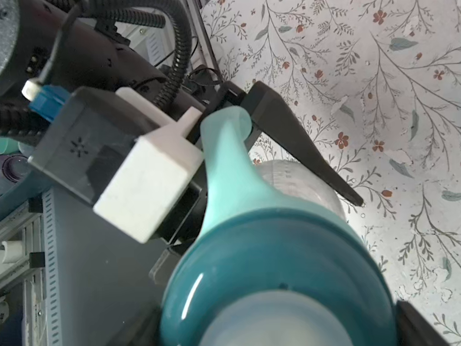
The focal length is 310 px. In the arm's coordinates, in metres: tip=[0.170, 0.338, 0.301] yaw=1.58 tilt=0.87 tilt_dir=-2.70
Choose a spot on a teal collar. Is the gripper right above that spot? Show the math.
Teal collar: pixel (269, 252)
Spot straight below the gripper: (278, 320)
Error right in the picture ≈ 0.010 m (as if seen from straight overhead; perspective puts the point's pixel left of the landing spot)
Error up in the picture ≈ 0.019 m
Picture right, in the arm's axes = (cos(yaw), sin(yaw)) = (cos(1.58), sin(1.58)) = (-0.009, 1.000)
Picture up, in the arm's axes = (-sin(yaw), cos(yaw)) = (-1.000, -0.009)
Move = error right × picture right + error up × picture up = 0.010 × (-0.009, 1.000) + 0.019 × (-1.000, -0.009) = (-0.019, 0.010) m
New position = tip + move = (0.170, 0.338) + (-0.019, 0.010) = (0.151, 0.348) m
Distance to move = √((-0.019)² + 0.010²) = 0.021 m
Lined up (within 0.02 m)? 0.021 ≥ 0.02, so no
